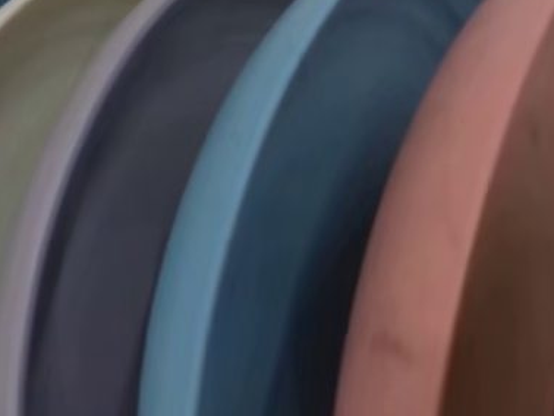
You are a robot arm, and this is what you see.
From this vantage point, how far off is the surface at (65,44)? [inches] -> 8.3 inches.
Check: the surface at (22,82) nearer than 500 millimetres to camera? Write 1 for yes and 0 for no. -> 1
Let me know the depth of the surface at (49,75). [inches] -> 8.2 inches.
